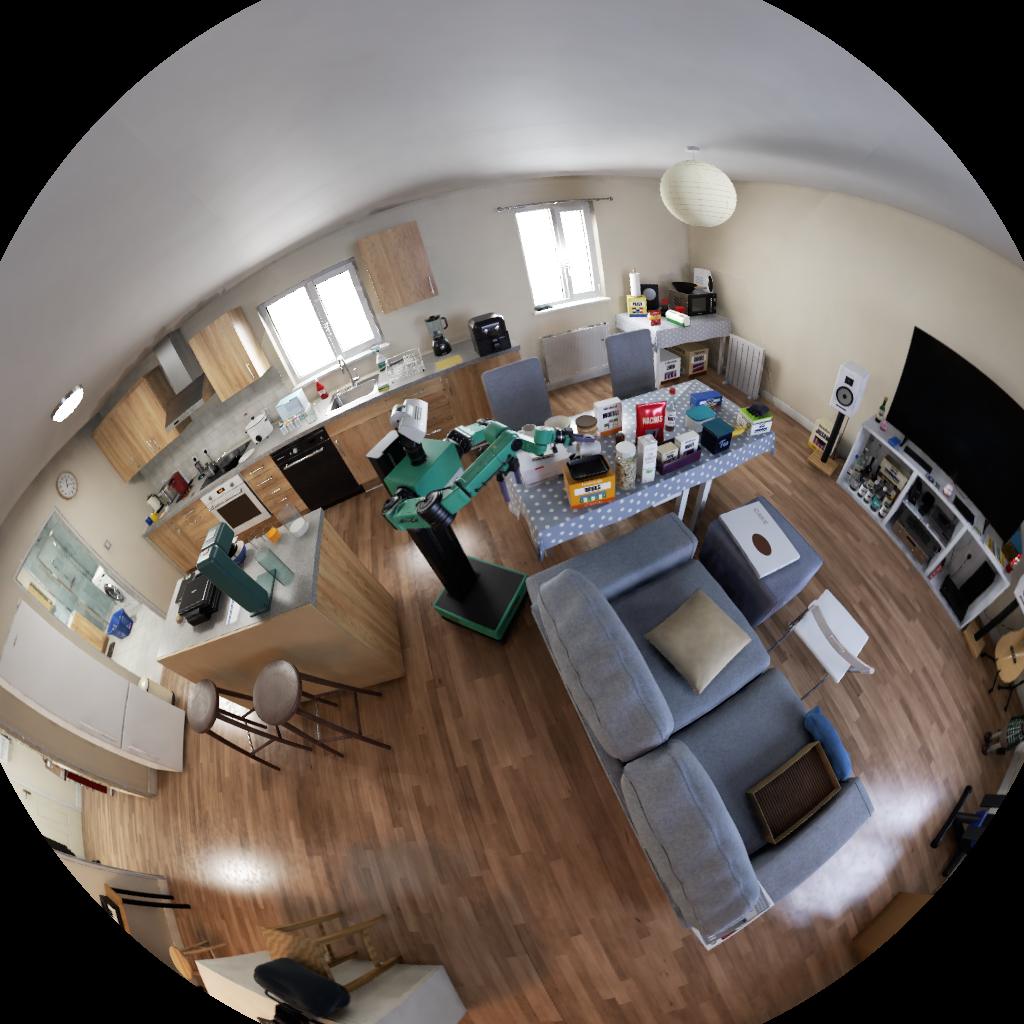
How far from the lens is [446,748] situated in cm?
152.4

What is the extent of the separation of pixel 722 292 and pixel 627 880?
5.029 meters

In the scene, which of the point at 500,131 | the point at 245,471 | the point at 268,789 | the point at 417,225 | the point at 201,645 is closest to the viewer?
the point at 500,131

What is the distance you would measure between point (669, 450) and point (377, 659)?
6.009ft

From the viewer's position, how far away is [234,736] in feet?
5.272

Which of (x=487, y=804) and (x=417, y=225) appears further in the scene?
(x=417, y=225)

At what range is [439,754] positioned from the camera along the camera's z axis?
1503 millimetres

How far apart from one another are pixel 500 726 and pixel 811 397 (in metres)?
3.876

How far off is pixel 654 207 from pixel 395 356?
10.915 ft

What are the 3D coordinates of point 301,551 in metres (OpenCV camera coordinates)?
(-1.026, 0.193, 1.453)

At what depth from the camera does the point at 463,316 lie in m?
2.963

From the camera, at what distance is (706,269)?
9.049ft

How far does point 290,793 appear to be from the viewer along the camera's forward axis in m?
1.333

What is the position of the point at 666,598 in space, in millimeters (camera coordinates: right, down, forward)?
(727, 407, 1472)

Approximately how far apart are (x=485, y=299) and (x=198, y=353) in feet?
9.198

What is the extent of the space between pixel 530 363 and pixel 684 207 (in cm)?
149.0

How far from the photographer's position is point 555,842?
3.563 feet

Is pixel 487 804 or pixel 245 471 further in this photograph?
pixel 245 471

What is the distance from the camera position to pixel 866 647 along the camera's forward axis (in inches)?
47.09

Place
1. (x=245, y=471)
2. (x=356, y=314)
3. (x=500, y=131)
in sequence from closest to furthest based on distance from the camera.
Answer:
(x=500, y=131) < (x=245, y=471) < (x=356, y=314)

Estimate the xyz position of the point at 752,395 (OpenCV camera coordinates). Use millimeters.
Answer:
(2676, -1296, 3021)

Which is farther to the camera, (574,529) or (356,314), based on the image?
(356,314)

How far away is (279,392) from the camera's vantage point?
2.780m
